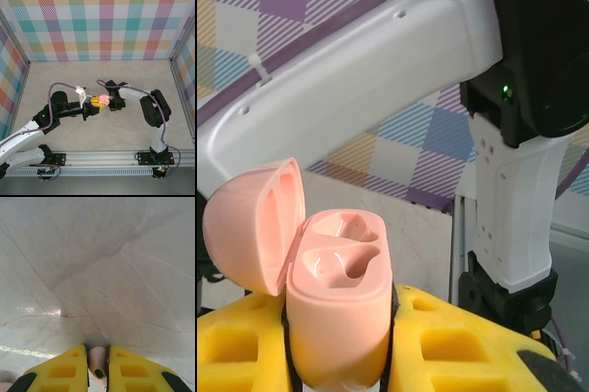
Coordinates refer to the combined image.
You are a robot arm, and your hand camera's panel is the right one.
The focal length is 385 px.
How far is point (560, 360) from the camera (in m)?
0.472
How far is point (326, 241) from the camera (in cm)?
8.4
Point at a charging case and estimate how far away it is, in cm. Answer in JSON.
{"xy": [337, 312], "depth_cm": 6.4}
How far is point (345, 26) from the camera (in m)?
0.204
